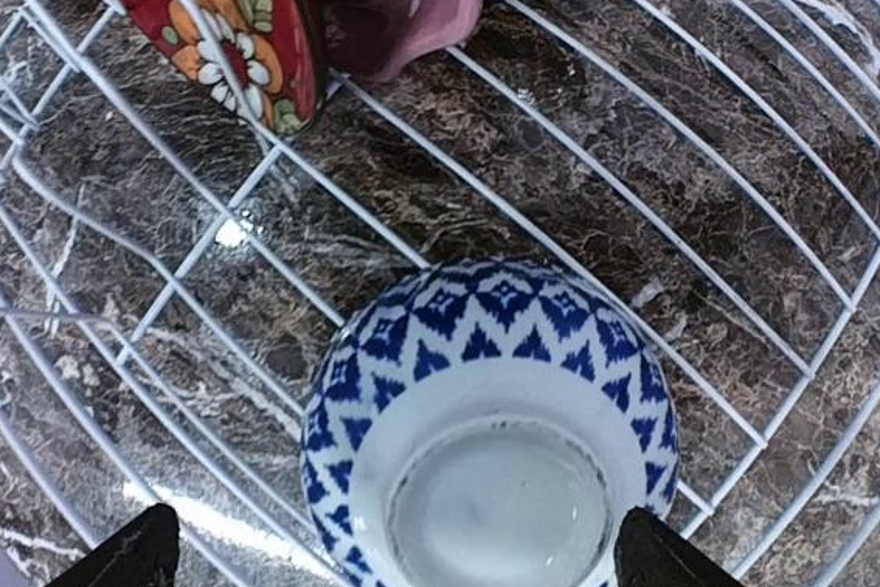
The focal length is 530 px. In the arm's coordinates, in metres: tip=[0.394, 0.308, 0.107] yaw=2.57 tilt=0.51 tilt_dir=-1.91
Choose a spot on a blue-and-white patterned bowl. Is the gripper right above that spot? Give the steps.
Blue-and-white patterned bowl: pixel (492, 421)
Going straight down, the gripper lands at: (406, 523)
Offset right in the image ≈ 0.018 m
Offset up in the image ≈ 0.022 m
Image right, in the arm's axes = (cos(yaw), sin(yaw)) = (cos(2.57), sin(2.57)) = (-0.841, 0.541)
Image up, in the arm's axes = (-sin(yaw), cos(yaw)) = (-0.541, -0.841)
Move = offset right × image right + offset up × image up = 0.018 × (-0.841, 0.541) + 0.022 × (-0.541, -0.841) = (-0.027, -0.009) m
Target = tip + move = (0.394, 0.308) + (-0.027, -0.009) = (0.367, 0.299) m
Distance to move = √((-0.027)² + (-0.009)²) = 0.028 m
Lined up (within 0.02 m)? 0.028 ≥ 0.02, so no
